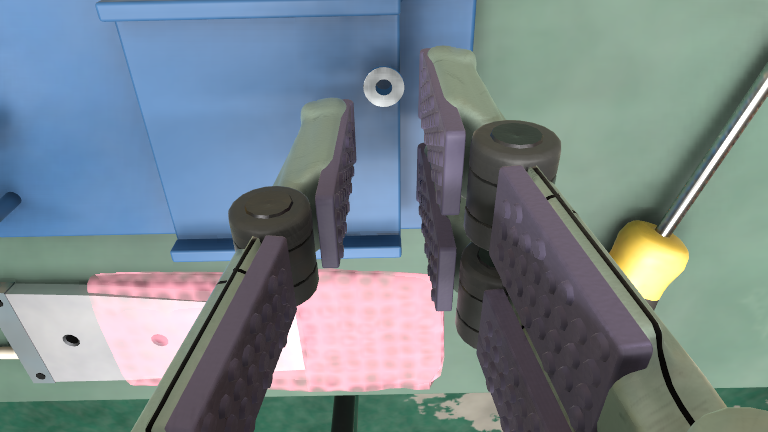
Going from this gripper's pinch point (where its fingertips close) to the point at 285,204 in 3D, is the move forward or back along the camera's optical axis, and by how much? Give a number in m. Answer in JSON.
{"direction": "back", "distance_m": 0.034}

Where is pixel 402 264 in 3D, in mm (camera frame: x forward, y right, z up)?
(234, 8, -21)

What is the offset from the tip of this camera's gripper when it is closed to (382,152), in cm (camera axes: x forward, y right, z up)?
(4.1, -0.1, 0.7)

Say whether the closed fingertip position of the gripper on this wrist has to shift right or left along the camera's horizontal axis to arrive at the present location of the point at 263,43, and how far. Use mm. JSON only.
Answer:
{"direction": "left", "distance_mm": 35}

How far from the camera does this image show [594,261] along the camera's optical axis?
0.063m

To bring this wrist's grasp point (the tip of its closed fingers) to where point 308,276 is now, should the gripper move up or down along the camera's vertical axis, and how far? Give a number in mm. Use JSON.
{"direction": "down", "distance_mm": 25}

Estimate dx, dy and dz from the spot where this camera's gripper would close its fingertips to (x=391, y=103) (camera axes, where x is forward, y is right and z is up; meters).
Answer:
(0.027, 0.001, 0.020)

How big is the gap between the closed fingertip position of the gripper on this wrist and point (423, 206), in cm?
1.5

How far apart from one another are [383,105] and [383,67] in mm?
11

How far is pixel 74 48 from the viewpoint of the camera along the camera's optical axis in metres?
0.174

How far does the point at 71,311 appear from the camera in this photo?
23.5 cm

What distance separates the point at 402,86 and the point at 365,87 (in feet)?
0.035

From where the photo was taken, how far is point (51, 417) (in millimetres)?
1590

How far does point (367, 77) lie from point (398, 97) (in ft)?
0.035

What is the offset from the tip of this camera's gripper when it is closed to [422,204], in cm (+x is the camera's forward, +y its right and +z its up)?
(0.5, 0.9, -1.1)

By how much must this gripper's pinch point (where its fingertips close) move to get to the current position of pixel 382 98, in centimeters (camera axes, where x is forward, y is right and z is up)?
(2.6, -0.1, 2.1)

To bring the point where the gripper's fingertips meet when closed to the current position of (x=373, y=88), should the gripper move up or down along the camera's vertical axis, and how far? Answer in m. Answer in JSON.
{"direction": "up", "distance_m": 0.023}

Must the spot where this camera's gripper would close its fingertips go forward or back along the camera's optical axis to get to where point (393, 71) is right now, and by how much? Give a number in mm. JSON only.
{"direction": "forward", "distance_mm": 21}

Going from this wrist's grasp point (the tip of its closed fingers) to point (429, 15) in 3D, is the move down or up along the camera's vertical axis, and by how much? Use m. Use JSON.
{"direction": "up", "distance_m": 0.050}

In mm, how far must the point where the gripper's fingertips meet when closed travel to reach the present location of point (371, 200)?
52
